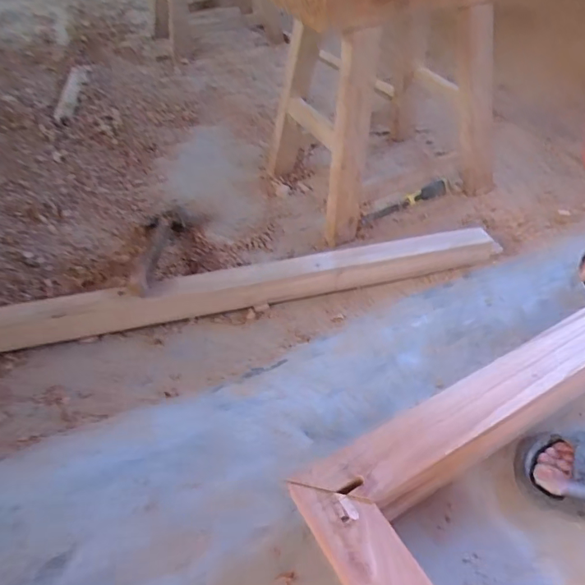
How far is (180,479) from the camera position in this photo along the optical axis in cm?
64.7

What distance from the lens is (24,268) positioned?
3.413 ft

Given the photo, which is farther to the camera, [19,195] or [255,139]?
[255,139]

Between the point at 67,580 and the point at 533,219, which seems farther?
the point at 533,219

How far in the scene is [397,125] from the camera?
1.414m

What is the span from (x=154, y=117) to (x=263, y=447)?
46.43 inches

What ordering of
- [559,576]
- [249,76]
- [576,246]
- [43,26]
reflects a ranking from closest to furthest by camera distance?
1. [559,576]
2. [576,246]
3. [249,76]
4. [43,26]

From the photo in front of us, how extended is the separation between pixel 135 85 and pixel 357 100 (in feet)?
3.422

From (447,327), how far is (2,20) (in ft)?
8.071

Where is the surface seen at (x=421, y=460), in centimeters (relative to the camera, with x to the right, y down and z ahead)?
(15.1, 19.6, 57.9)

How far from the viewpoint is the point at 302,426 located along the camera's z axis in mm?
697

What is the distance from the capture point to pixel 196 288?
915mm

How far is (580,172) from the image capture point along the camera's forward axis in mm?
1345

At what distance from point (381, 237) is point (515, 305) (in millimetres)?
364

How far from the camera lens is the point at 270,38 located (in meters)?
1.966

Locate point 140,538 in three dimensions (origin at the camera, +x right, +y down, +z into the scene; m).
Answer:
(-0.182, 0.295, 0.596)

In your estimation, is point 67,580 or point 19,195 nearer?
point 67,580

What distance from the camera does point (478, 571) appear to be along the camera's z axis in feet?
1.819

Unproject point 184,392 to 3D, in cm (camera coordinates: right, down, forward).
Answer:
(-18.0, 16.7, 82.9)

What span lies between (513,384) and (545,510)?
5.96 inches

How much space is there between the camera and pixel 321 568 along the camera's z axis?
57.1 centimetres

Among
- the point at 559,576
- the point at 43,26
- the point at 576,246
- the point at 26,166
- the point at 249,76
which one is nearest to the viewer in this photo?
the point at 559,576

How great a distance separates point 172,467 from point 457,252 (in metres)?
0.687
